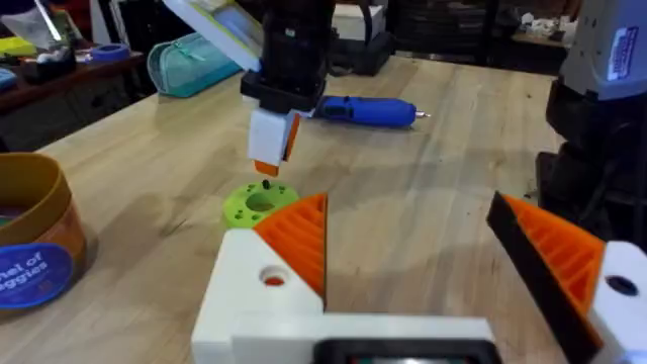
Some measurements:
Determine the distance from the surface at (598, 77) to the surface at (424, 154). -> 0.269 metres
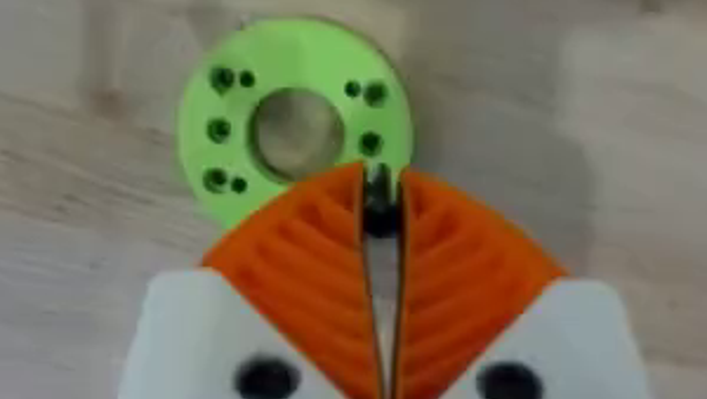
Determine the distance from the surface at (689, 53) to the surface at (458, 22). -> 0.097 metres
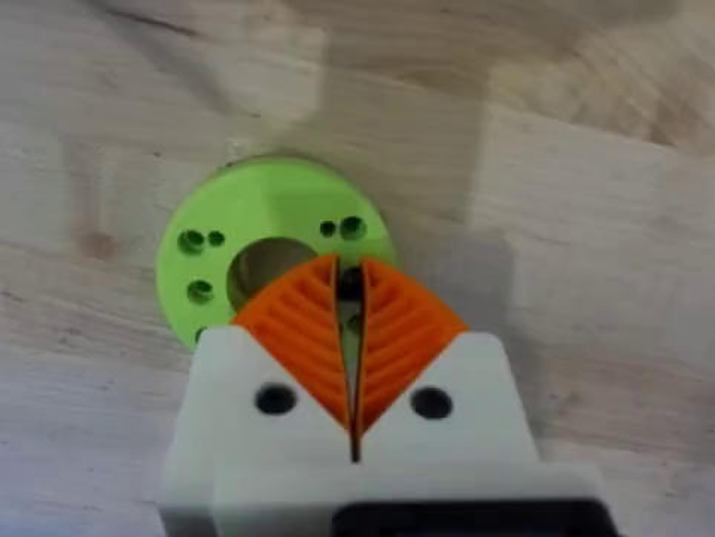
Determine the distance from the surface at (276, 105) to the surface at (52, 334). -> 0.136 metres
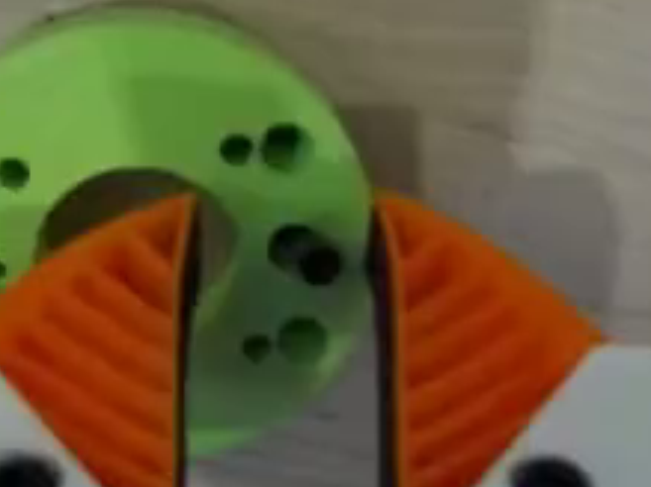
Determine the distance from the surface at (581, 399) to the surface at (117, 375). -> 0.065 metres
